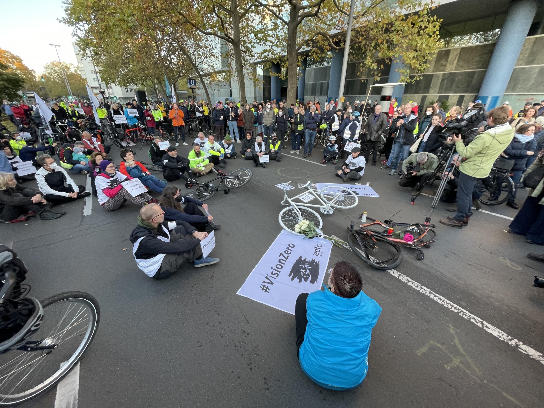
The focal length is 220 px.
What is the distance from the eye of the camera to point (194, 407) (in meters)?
2.03

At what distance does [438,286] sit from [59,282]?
5.83m

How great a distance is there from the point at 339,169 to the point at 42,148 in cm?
1094

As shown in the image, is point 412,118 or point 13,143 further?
point 13,143

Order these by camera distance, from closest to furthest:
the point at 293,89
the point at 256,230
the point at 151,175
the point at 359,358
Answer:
the point at 359,358
the point at 256,230
the point at 151,175
the point at 293,89

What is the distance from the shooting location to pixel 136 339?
8.61 feet

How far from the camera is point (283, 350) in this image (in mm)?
2510

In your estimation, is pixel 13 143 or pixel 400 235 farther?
pixel 13 143

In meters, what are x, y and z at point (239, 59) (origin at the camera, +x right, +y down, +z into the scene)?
(-2.12, -9.47, 14.66)

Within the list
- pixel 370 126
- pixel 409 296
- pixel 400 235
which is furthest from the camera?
pixel 370 126

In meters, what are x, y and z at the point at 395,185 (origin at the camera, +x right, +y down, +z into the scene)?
(3.94, -0.59, 7.14)

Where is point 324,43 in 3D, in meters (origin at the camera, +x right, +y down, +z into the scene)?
(3.39, -10.38, 14.48)

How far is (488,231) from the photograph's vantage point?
15.5 feet

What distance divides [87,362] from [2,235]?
455 cm

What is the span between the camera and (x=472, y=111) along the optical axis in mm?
4695

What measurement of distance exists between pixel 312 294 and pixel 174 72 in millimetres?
33845

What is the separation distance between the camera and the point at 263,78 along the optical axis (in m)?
31.1

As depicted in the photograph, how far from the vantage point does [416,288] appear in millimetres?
3324

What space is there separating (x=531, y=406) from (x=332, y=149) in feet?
28.1

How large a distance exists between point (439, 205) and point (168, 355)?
6.71 m

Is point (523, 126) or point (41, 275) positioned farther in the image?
point (523, 126)

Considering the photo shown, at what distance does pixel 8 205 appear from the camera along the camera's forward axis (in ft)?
16.8

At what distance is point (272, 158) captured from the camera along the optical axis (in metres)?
9.91
